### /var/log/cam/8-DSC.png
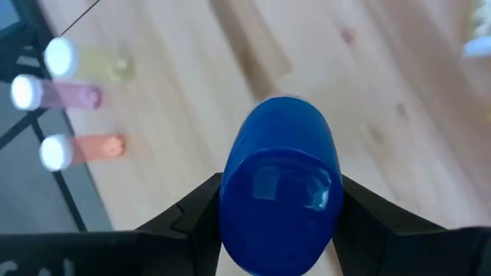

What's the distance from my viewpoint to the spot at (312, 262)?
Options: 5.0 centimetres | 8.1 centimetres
8.1 centimetres
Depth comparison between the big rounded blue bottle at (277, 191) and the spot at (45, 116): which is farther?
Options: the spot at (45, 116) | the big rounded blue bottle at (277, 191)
the spot at (45, 116)
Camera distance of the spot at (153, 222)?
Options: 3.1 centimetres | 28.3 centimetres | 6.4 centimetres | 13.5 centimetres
6.4 centimetres
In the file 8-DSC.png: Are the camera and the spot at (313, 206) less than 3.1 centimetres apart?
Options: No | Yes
No
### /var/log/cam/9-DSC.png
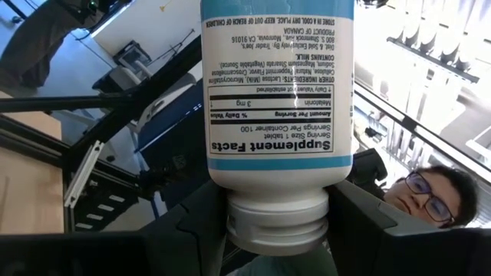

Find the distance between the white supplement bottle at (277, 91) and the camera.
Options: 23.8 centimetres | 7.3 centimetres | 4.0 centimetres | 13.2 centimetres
7.3 centimetres
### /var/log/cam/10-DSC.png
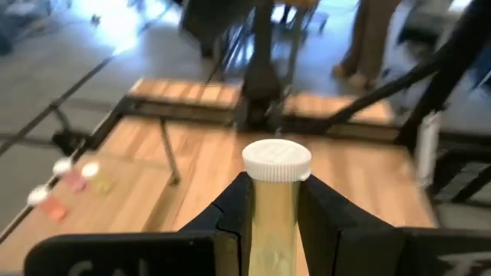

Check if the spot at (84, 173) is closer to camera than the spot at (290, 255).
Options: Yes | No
No
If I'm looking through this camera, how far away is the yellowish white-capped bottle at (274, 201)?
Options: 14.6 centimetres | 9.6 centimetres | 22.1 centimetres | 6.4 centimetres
9.6 centimetres
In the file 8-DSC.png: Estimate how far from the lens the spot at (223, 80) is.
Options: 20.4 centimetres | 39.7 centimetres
20.4 centimetres
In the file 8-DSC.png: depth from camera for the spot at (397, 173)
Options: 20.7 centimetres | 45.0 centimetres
20.7 centimetres
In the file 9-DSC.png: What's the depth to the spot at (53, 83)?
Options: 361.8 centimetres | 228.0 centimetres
228.0 centimetres
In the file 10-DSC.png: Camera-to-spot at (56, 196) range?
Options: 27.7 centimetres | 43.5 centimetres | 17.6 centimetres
43.5 centimetres
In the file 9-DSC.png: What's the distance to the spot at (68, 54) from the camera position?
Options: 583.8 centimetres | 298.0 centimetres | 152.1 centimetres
298.0 centimetres
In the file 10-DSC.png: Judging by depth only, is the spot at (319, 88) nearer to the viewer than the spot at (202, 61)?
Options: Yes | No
Yes
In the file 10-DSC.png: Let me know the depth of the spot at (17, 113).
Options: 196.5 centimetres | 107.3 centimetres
196.5 centimetres
